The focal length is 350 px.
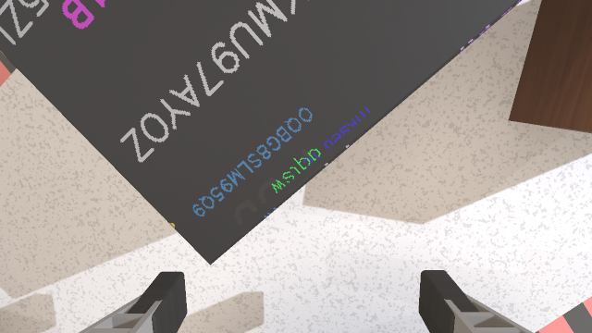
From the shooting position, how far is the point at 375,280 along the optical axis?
153mm

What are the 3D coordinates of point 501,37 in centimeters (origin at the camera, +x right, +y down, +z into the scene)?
(7.7, -4.8, 13.0)

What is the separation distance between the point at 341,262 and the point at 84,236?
4.53 inches

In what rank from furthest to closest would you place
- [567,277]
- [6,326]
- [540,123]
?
[6,326]
[567,277]
[540,123]

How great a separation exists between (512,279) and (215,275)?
128 mm

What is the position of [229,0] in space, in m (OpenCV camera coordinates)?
(-0.015, -0.038, 0.081)

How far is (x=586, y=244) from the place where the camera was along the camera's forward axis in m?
0.14

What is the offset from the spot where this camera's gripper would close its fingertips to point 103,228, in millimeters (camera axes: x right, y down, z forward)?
(-88, -13, 41)

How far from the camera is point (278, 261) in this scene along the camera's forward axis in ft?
0.50

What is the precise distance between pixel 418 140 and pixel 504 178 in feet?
0.12

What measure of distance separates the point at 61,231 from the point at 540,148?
205mm

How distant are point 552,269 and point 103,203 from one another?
0.19 m

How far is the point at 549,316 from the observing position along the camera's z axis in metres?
0.15

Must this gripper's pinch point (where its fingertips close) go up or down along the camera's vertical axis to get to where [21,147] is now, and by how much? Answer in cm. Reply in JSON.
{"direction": "up", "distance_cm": 4.9}

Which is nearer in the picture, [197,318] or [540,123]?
[540,123]

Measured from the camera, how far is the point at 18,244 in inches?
6.27

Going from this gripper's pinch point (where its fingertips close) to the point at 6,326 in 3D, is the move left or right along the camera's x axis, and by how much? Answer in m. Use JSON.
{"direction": "left", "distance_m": 0.142}

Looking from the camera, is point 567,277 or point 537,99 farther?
point 567,277

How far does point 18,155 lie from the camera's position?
15.1 centimetres

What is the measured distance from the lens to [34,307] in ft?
0.54

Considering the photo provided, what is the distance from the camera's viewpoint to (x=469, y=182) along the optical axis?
14.2 centimetres

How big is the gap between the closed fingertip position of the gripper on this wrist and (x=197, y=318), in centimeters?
7.4

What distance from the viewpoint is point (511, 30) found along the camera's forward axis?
129mm

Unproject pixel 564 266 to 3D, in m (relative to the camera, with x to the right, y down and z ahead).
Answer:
(0.112, 0.042, 0.146)

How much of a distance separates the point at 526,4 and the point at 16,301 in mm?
252

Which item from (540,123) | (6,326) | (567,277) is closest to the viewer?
(540,123)

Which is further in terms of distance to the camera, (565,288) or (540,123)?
(565,288)
